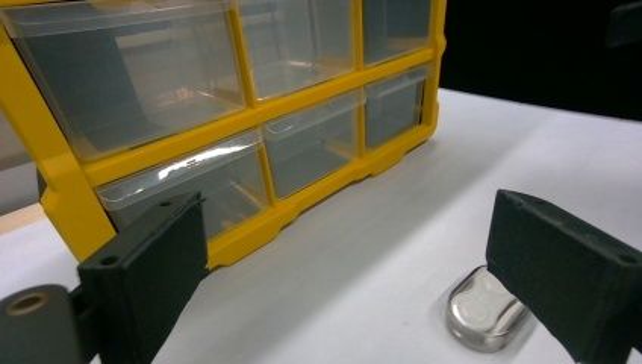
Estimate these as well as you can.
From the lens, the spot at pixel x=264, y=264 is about 276 mm away.
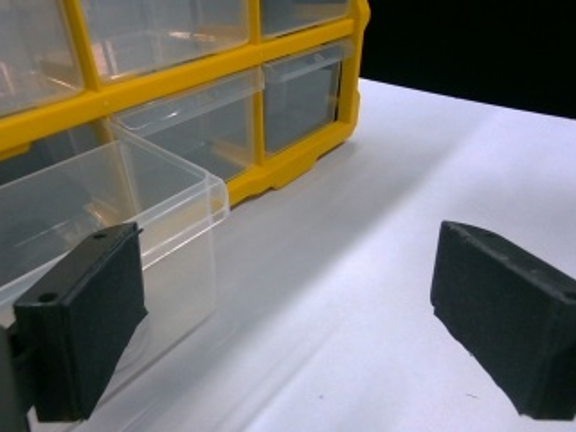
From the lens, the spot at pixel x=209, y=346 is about 210 mm away.
